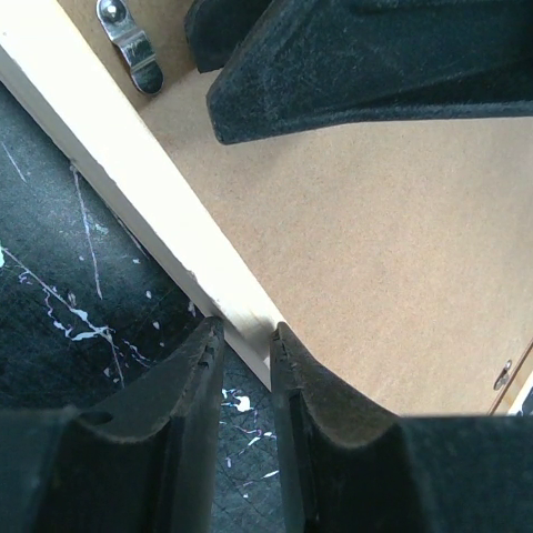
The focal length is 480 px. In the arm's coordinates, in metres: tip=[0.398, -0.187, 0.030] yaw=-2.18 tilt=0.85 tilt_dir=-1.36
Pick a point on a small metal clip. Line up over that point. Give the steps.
Small metal clip: pixel (127, 36)
Going straight down, the gripper lands at: (243, 328)
Offset right in the image ≈ -0.031 m
Offset up in the image ≈ 0.081 m
Image right, in the arm's axes = (cos(yaw), sin(yaw)) = (cos(-2.18), sin(-2.18)) = (-0.572, -0.820)
Image up, in the arm's axes = (-sin(yaw), cos(yaw)) = (0.820, -0.572)
Move = offset right × image right + offset up × image up = -0.031 × (-0.572, -0.820) + 0.081 × (0.820, -0.572) = (0.084, -0.021) m
Goal = tip + move = (0.398, -0.187) + (0.084, -0.021) = (0.482, -0.208) m
Length of the move = √(0.084² + (-0.021)²) = 0.087 m
Lined up before moving (within 0.02 m)? 0.087 ≥ 0.02, so no
